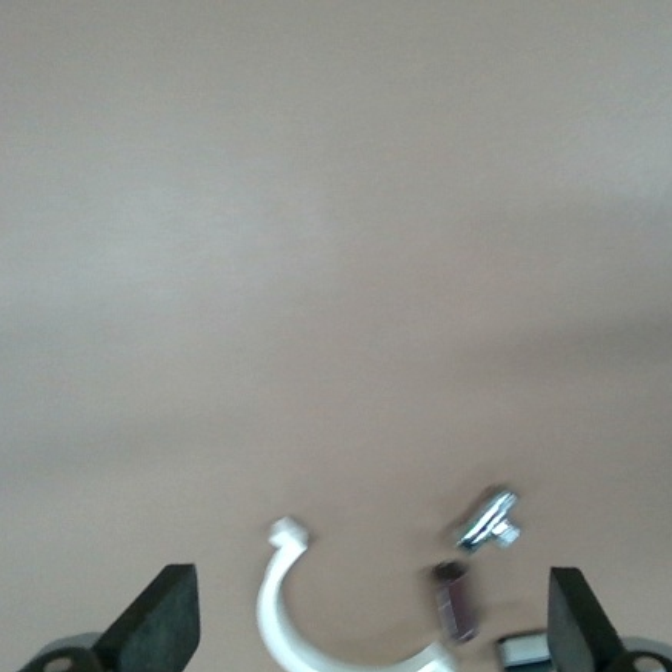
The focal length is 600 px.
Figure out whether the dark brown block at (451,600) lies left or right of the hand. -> right
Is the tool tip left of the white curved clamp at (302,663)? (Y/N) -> N
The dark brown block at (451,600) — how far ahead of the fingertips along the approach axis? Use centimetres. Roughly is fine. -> roughly 31 cm
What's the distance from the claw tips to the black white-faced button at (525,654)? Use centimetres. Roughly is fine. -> roughly 39 cm
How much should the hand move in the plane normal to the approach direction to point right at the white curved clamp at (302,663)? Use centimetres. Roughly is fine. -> left by 8 cm, then down by 21 cm
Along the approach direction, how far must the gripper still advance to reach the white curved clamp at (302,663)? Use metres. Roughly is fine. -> roughly 0.32 m
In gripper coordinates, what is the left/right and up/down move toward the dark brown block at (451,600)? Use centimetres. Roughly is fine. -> right by 4 cm, then down by 15 cm
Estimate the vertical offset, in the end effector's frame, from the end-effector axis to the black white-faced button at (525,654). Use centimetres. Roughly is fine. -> down by 20 cm
